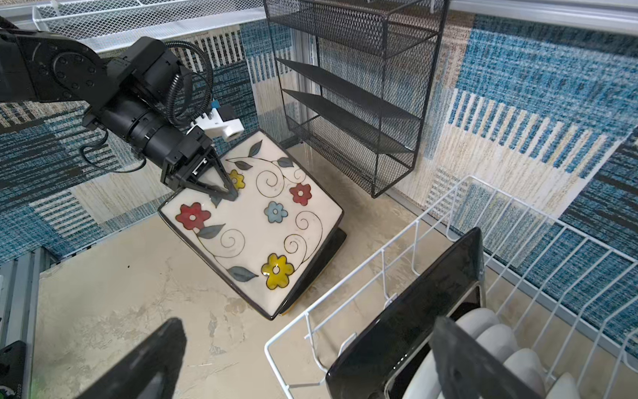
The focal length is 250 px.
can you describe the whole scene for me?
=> a black robot arm on the left grips a cream square plate decorated with red, yellow and blue flowers over a beige surface. a white wire rack on the right holds dark dishes and some white ones, and a black mesh shelf unit stands at the back. the walls behind are covered in a patchy blue, beige and white pattern.
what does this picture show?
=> a black robot arm is holding a square plate with painted flowers near a white wire rack that has other dishes in it.
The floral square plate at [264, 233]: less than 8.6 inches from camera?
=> No.
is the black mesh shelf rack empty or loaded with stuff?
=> the black mesh shelf rack looks empty.
